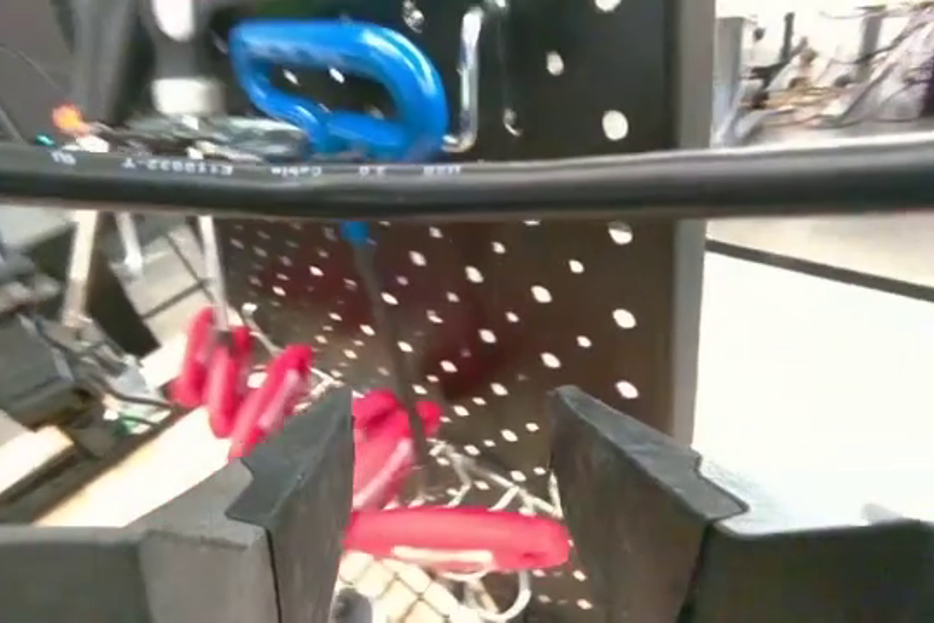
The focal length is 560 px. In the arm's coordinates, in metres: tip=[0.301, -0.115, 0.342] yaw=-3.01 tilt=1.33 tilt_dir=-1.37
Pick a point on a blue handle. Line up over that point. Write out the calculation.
Blue handle: at (300, 37)
Going straight down, the gripper lands: below the image
Offset right in the image ≈ -0.025 m
Offset up in the image ≈ 0.091 m
Image right, in the arm's axes = (cos(yaw), sin(yaw)) = (cos(-3.01), sin(-3.01)) = (-0.991, -0.131)
Image up, in the arm's axes = (-sin(yaw), cos(yaw)) = (0.131, -0.991)
Move = offset right · image right + offset up · image up = -0.025 · (-0.991, -0.131) + 0.091 · (0.131, -0.991) = (0.037, -0.087) m
Goal = tip + move = (0.301, -0.115) + (0.037, -0.087) = (0.338, -0.202) m
Distance to move = √(0.037² + (-0.087)²) = 0.095 m
Lined up to begin with (within 0.02 m)? 0.095 ≥ 0.02, so no
